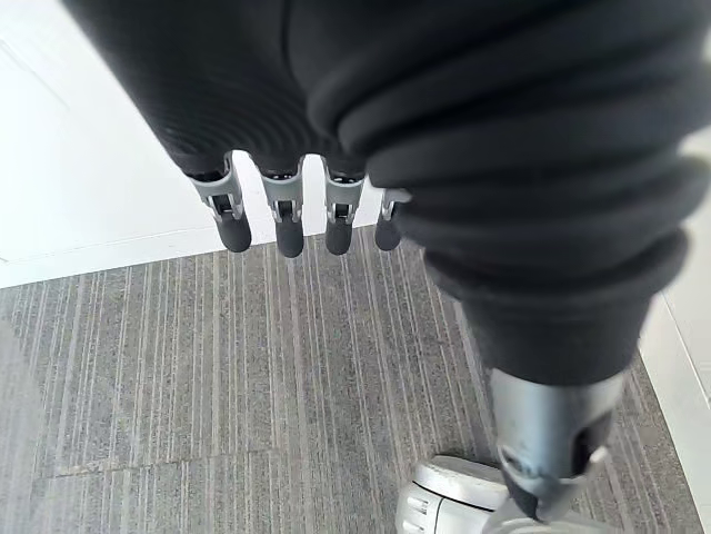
Is distance camera to the grey striped carpet at 221,367 smaller than 20 cm? no
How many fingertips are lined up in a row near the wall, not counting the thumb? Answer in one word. Four
The surface at 272,282 — depth, in centimetres? about 64.0 cm
Let me know the depth of the surface at 619,404. [centimetres] about 52.7 cm
Tell me which of the surface at 480,345 and the surface at 636,372 sits nearer to the lens. the surface at 480,345
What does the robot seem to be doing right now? It seems to be idle, with its hand hanging over the floor and nothing in its grasp.
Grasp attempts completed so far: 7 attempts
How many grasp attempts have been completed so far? So far, 7 attempts have been completed.
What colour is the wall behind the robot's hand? The wall is white.
